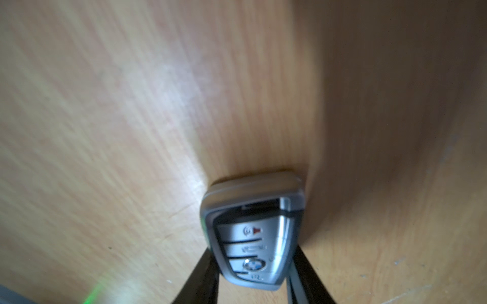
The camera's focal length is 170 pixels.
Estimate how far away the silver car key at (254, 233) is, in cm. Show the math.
Actual span ~ 3.6 cm
Opposite edges: (207, 241), (299, 227)
Apparent span = sqrt((299 - 207)**2 + (241 - 227)**2) = 93 px
Distance = focal length * actual span / apparent span = 170 * 3.6 / 93 = 6.6 cm
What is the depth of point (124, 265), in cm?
10.4
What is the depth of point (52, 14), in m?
0.045
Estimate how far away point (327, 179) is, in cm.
7.3
